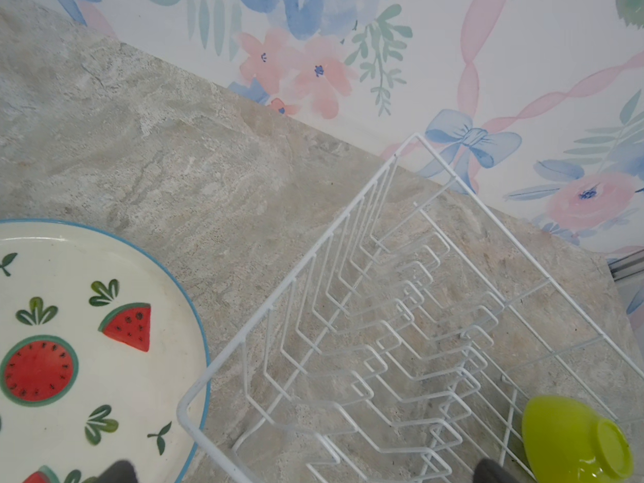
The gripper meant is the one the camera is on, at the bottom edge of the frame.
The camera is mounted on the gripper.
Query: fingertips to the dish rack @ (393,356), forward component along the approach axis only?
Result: 9.5 inches
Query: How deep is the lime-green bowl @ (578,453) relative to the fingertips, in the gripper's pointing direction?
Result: 6.7 inches
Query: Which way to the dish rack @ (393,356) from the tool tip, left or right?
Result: right
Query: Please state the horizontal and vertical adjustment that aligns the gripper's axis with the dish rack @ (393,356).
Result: right: 4.0 inches / down: 6.0 inches
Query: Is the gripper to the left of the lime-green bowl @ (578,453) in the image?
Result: yes
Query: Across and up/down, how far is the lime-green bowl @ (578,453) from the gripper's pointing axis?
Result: right: 10.9 inches / down: 8.3 inches
